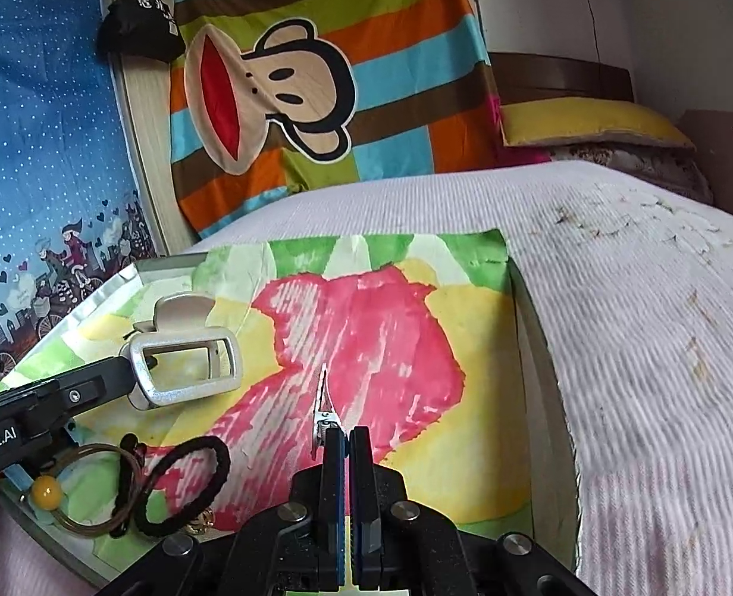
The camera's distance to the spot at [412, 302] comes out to 9.2 in.
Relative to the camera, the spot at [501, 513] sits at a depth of 4.6 in.
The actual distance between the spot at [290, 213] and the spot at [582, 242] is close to 12.6 in.
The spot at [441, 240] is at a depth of 10.1 in.
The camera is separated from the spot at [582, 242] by 10.4 in.
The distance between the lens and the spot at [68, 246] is 29.1 in.
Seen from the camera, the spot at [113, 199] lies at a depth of 35.7 in.
